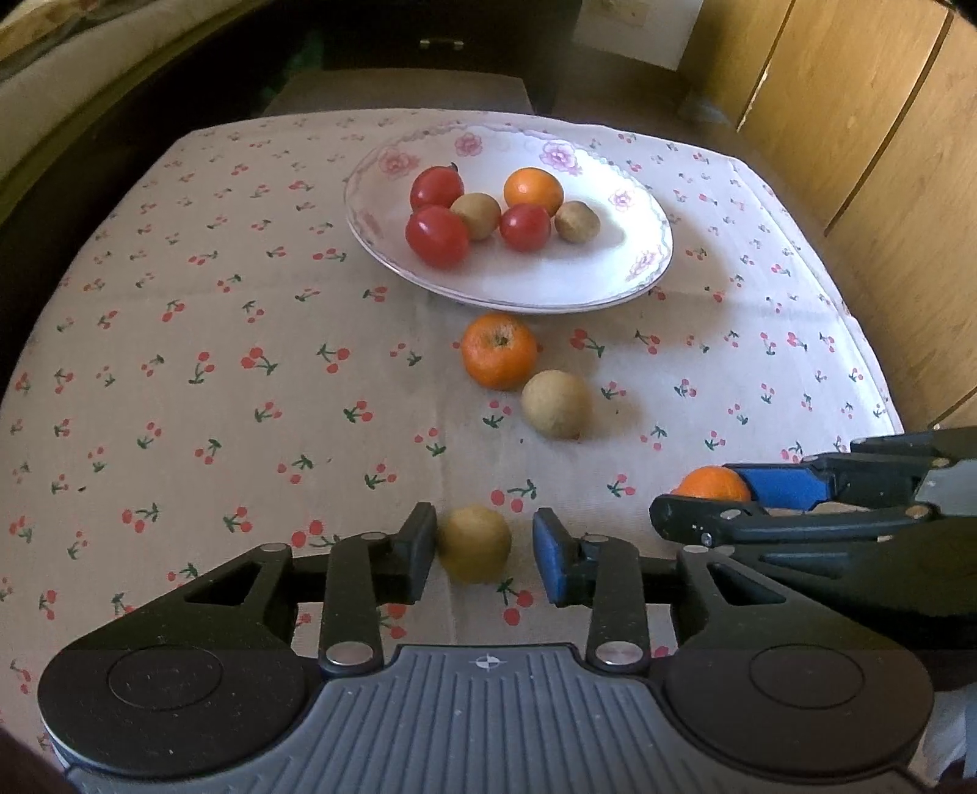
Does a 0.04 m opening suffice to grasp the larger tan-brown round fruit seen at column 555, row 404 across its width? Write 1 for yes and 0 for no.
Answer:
1
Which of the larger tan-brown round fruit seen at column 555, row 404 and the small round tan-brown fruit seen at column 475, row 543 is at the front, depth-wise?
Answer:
The small round tan-brown fruit.
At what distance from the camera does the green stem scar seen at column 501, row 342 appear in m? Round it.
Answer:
0.19 m.
